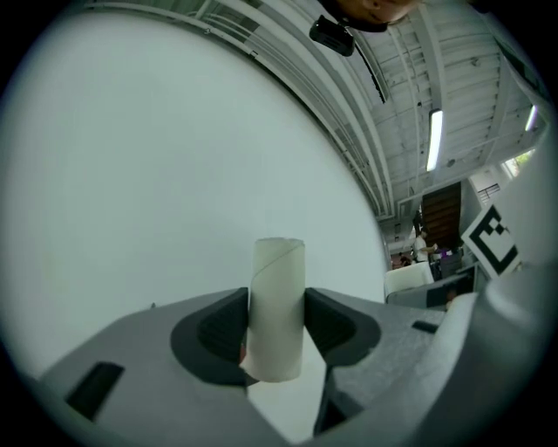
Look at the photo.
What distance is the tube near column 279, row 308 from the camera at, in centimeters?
9.7 cm, roughly.

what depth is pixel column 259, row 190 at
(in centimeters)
29.2 cm or so.

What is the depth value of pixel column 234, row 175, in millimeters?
Depth: 255 mm.

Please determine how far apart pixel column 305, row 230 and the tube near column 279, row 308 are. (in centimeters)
29.2 cm

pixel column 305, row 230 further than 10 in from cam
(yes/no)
yes

